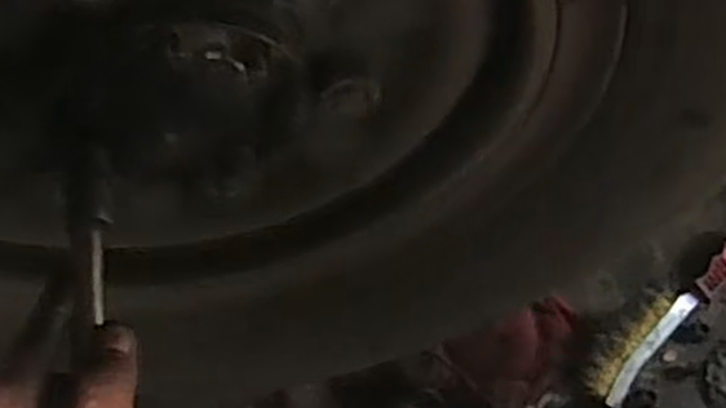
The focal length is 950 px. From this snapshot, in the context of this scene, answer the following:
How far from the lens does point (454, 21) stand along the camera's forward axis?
0.463 meters

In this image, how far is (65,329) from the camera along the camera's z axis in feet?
1.298

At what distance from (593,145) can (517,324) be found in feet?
1.125

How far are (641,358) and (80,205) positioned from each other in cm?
55.4

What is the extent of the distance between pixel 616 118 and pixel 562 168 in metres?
0.053

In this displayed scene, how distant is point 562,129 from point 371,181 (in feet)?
0.393

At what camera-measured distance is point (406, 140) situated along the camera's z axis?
54.2cm

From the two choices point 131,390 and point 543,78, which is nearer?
point 131,390

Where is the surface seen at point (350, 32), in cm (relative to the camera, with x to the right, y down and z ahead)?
(-0.6, -8.6, 47.7)

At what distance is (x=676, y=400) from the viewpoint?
32.34 inches

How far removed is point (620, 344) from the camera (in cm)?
81.2

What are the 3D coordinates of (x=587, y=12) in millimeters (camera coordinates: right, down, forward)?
(101, -86, 431)

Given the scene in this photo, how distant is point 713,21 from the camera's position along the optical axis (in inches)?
16.31

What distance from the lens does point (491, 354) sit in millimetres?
814

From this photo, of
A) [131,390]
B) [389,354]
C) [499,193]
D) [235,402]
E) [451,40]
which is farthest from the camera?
[235,402]

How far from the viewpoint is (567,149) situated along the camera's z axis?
1.708 feet

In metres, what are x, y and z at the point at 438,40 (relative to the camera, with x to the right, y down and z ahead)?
(0.038, -0.082, 0.477)

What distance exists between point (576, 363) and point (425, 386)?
13.0cm

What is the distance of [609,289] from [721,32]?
0.458 meters

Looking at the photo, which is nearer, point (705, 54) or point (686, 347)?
point (705, 54)

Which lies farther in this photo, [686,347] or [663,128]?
[686,347]

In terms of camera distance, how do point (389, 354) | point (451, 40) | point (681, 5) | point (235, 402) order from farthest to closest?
point (235, 402) → point (389, 354) → point (451, 40) → point (681, 5)

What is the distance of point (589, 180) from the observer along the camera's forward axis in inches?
21.41
